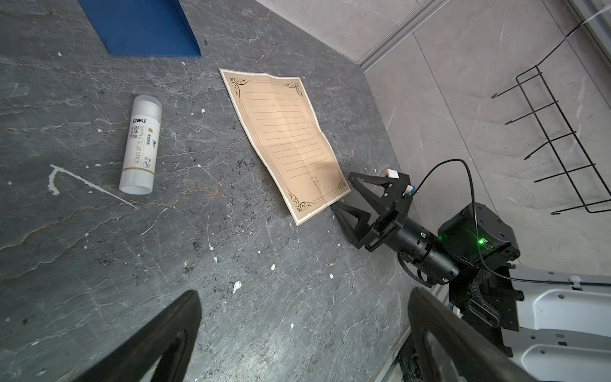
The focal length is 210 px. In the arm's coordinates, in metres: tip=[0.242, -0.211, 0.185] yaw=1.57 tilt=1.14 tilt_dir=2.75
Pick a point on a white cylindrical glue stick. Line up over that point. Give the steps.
White cylindrical glue stick: pixel (138, 161)
Where the gripper would land: (189, 312)
Offset right in the picture ≈ -0.081 m
Offset up in the picture ≈ 0.116 m
Picture right, in the arm's axes = (cos(yaw), sin(yaw)) = (cos(1.57), sin(1.57)) = (0.001, 1.000)
Picture up, in the arm's axes = (-sin(yaw), cos(yaw)) = (-1.000, 0.001)
Move = offset right × picture right + offset up × picture up = -0.081 × (0.001, 1.000) + 0.116 × (-1.000, 0.001) = (-0.116, -0.081) m
Target = tip + move = (0.242, -0.211) + (-0.116, -0.081) = (0.126, -0.292) m
Length of the move = √((-0.116)² + (-0.081)²) = 0.141 m
Lined up before moving (within 0.02 m)? 0.141 ≥ 0.02, so no
